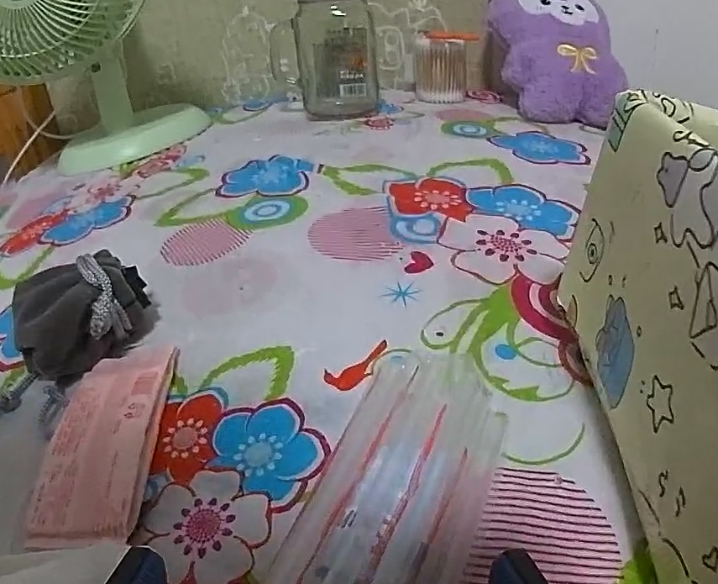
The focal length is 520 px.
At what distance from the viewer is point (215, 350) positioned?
0.658ft

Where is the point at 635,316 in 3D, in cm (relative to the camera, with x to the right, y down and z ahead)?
(7.6, 0.3, 12.8)

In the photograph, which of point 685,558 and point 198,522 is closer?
point 685,558

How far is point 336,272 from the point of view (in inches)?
9.53

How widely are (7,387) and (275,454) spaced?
0.139m

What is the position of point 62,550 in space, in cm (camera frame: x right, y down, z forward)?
(-8.8, 7.1, 12.0)

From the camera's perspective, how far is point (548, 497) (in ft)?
0.444

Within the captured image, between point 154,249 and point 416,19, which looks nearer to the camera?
point 154,249

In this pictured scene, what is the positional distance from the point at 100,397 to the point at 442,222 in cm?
19.3

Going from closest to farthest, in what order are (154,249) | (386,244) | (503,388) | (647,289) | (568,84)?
(647,289)
(503,388)
(386,244)
(154,249)
(568,84)

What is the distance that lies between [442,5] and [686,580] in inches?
24.31

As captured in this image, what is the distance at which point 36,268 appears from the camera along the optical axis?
29.0 cm

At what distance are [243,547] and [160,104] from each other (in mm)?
611

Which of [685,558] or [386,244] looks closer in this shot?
[685,558]

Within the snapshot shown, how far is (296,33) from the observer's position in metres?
0.450

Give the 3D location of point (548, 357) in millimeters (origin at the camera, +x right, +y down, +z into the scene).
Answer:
(72, 22, 186)

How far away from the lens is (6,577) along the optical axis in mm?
104

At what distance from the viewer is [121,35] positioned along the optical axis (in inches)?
15.22

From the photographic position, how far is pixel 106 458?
143 mm

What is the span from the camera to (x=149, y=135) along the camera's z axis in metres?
0.468

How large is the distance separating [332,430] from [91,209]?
0.995 feet

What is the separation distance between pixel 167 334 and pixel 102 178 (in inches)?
11.46

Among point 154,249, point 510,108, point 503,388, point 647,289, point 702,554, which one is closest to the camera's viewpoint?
point 702,554
